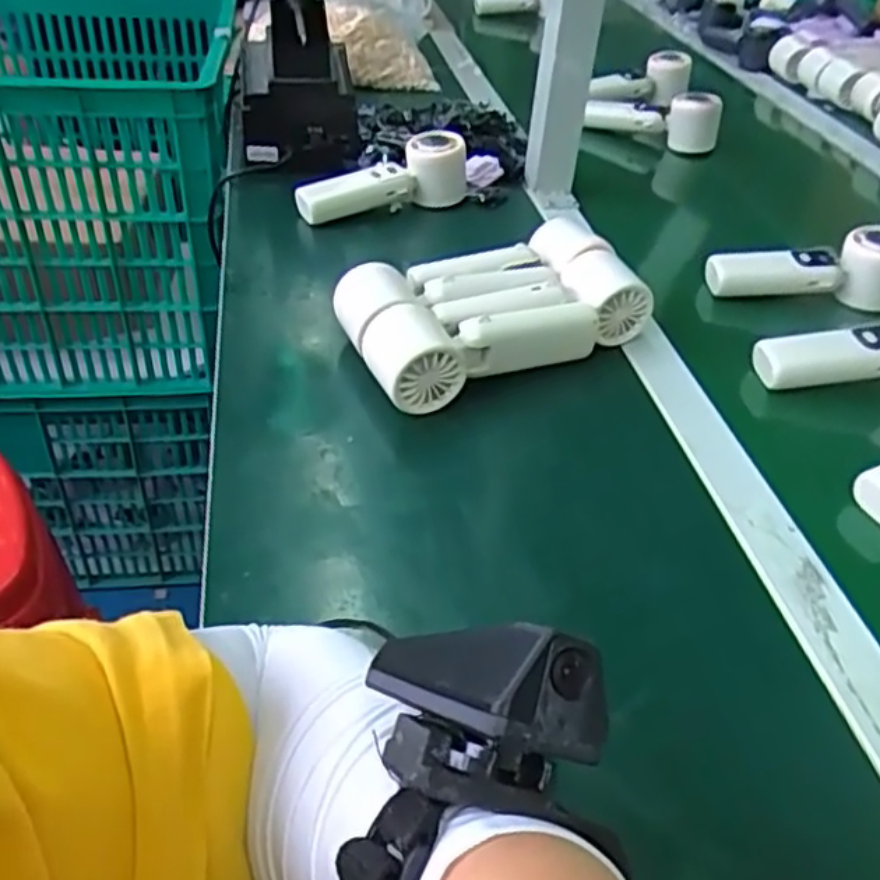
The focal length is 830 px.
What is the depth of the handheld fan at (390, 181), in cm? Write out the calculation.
Edge pixels: (296, 189), (465, 166)
Physical size ~ 16.0 cm
Apparent size = sqrt((465 - 296)**2 + (189 - 166)**2) = 171 px
Distance from the camera = focal length * physical size / apparent size = 830 * 16.0 / 171 = 77.7 cm
